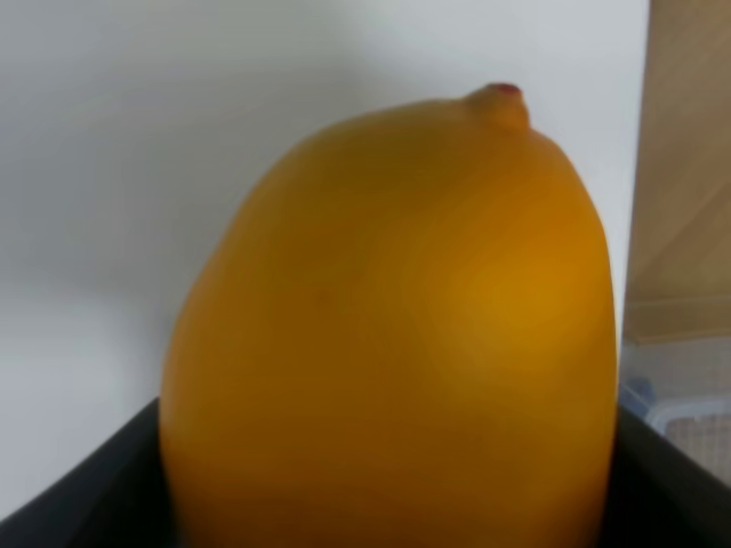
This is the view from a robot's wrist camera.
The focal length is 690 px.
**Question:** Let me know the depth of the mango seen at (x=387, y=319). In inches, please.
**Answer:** It's 3.0 in away.

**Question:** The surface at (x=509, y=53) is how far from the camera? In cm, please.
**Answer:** 15.7 cm or so.

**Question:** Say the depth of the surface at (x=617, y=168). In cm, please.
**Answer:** Around 16.6 cm.

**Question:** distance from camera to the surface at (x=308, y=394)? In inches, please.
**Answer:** The camera is 3.1 in from the surface at (x=308, y=394).

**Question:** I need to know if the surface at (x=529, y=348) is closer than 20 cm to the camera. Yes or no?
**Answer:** Yes.

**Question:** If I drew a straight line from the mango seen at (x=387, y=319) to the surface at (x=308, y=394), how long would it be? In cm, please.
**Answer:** It's about 1.2 cm.

